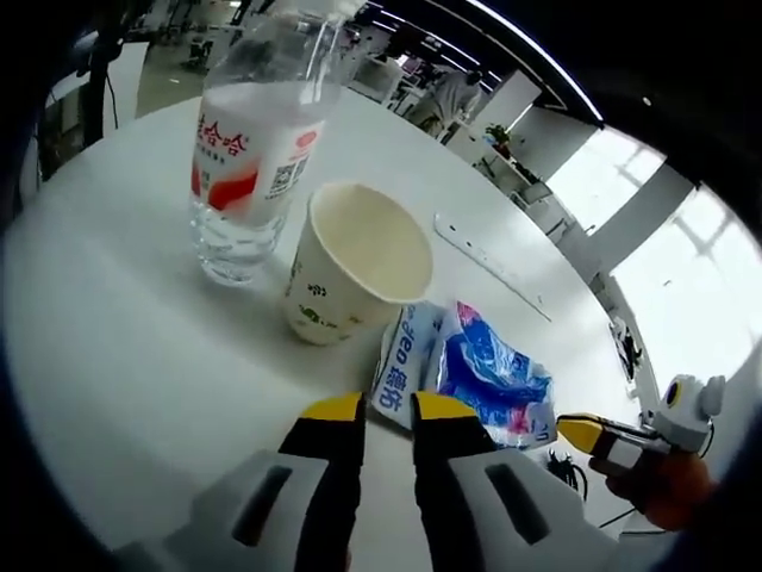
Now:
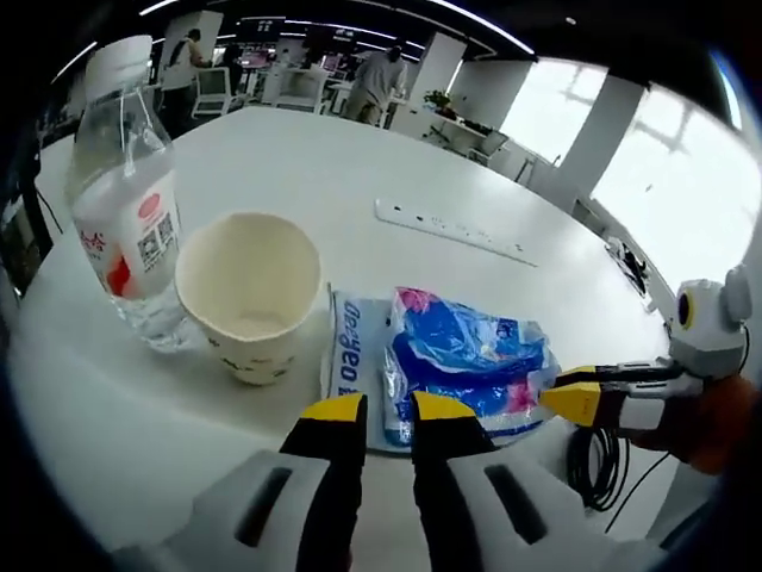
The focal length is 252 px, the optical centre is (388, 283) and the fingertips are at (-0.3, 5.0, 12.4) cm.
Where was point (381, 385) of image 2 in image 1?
[420, 374]
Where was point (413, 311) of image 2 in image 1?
[462, 321]
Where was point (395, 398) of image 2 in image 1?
[439, 386]
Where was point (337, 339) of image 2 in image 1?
[400, 324]
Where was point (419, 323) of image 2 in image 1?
[463, 332]
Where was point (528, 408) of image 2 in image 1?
[520, 432]
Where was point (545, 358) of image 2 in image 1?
[547, 394]
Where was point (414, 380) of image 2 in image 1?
[450, 378]
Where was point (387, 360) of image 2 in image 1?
[442, 351]
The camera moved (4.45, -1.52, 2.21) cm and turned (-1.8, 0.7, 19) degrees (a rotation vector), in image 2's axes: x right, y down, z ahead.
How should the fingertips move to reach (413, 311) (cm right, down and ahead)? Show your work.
Match in image 1: (462, 321)
Lens distortion: small
Corrected for the turn = (462, 321) rotated by (1.8, -0.7, -19) degrees = (466, 288)
Disparity in x = 466 − 413 = 53 px
Pixels from centre = 466 − 388 = 78 px
Depth = (focal length × move right − pixels from centre × move ahead) ÷ disparity = (252 × 4.45 − 78 × 2.21) ÷ 53 = (1121.4 − 172.38) ÷ 53 = 949.02 ÷ 53 = 17.9 cm
Right of the camera = (x − centre x) × depth ÷ focal length = (413 − 388) × 17.9 ÷ 252 = 1.8 cm
Down from the camera = (y − centre y) × depth ÷ focal length = (311 − 283) × 17.9 ÷ 252 = 2.0 cm
From the fingertips = (right, down, depth) − fingertips = (1.8, 2.0, 17.9) − (-0.3, 5.0, 12.4) = (2.1, -3.0, 5.5) cm
Is that point where the fingertips would close? no
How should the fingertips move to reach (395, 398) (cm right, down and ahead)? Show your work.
Match in image 1: (439, 386)
Lens distortion: too large to triangulate
Depth ≈ 13.5 cm
Right of the camera ≈ 0.4 cm
Down from the camera ≈ 6.7 cm
From the fingertips = (right, down, depth) − fingertips = (0.4, 6.7, 13.5) − (-0.3, 5.0, 12.4) = (0.7, 1.7, 1.1) cm
Is that point where the fingertips would close? maybe
